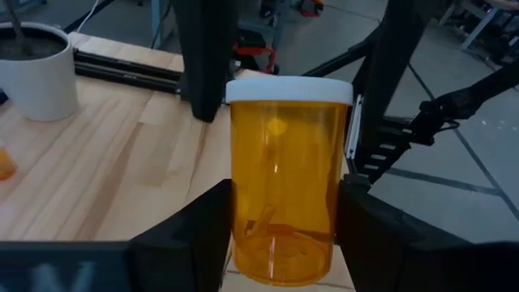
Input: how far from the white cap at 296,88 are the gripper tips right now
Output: 4.7 centimeters
